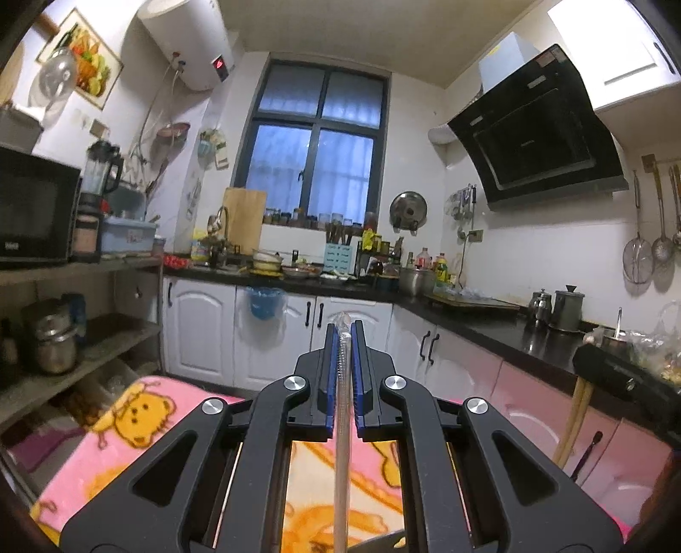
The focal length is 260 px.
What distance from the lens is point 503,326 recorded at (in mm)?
762

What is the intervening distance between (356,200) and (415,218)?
0.48 m

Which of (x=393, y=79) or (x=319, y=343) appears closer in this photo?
(x=319, y=343)

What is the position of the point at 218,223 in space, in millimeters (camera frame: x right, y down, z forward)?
(-712, -276, 1400)

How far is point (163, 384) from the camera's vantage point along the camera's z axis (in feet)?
1.43

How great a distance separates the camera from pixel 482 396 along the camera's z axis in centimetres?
60.6

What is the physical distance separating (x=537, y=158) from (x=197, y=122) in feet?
6.53

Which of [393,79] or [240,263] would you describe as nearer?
[240,263]

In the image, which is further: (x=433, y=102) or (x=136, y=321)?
(x=433, y=102)

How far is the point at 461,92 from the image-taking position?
1.70m

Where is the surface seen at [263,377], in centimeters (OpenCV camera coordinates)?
(-42.1, 58.2, 131.2)

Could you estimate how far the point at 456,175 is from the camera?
182.6cm

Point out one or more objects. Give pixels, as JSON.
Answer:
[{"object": "clear wrapper", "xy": [342, 430]}, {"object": "pink cartoon blanket", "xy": [128, 430]}]

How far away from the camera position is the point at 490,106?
91.0cm

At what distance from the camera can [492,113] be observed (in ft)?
3.08

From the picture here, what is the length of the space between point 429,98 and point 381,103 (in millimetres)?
459

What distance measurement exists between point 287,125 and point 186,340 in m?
1.79

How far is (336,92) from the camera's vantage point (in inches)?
77.38
